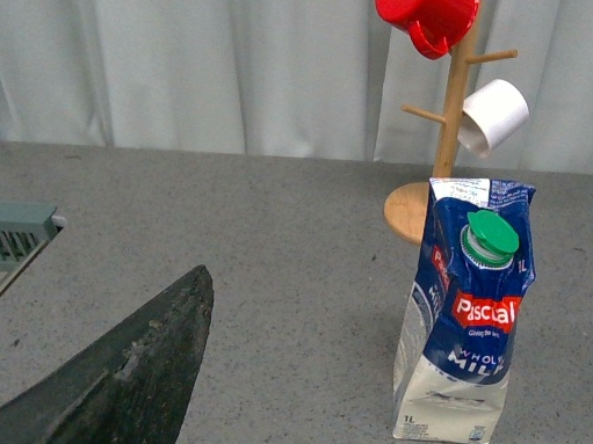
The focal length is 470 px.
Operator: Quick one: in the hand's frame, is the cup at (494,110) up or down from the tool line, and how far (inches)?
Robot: Shift 4.1 inches down.
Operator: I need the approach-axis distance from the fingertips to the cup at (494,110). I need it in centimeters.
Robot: About 41.2 centimeters.
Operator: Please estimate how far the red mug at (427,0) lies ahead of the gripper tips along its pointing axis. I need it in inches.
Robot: About 13.5 inches along the axis.
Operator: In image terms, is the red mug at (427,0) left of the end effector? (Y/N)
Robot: N.
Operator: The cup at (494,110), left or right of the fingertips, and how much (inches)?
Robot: Probably 5.5 inches right.
